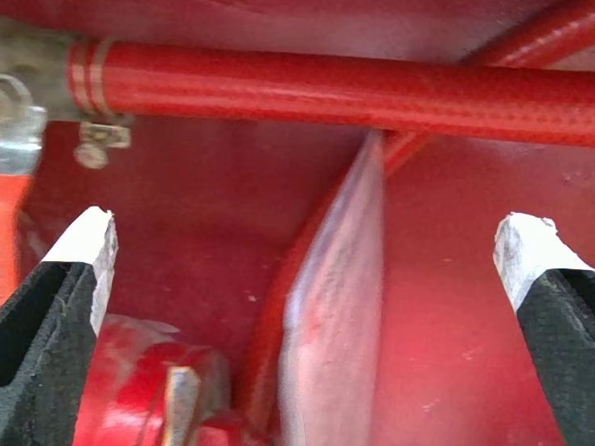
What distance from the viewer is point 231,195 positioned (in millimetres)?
253

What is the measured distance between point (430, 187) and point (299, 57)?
9.9 cm

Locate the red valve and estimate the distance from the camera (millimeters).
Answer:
(137, 432), 177 millimeters

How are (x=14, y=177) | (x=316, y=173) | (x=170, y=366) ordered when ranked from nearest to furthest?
(x=14, y=177) → (x=170, y=366) → (x=316, y=173)

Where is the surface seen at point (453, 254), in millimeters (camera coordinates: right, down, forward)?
(71, 15, 244)

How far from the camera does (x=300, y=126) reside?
9.27 inches

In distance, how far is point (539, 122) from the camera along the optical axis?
159 millimetres

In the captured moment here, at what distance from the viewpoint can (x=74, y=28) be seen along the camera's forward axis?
0.246m

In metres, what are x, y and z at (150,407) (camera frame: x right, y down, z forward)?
(-0.053, 0.067, 0.182)

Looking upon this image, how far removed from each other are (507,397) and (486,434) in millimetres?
24

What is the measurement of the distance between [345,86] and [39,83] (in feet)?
0.318

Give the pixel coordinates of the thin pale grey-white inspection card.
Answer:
(334,345)

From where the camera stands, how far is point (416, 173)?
0.236 m

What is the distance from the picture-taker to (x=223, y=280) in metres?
0.266

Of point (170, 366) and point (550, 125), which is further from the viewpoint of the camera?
point (170, 366)

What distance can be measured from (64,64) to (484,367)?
8.84 inches

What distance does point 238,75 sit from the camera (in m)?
0.165

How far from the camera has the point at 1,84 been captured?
15.3 cm

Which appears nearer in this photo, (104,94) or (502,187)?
(104,94)
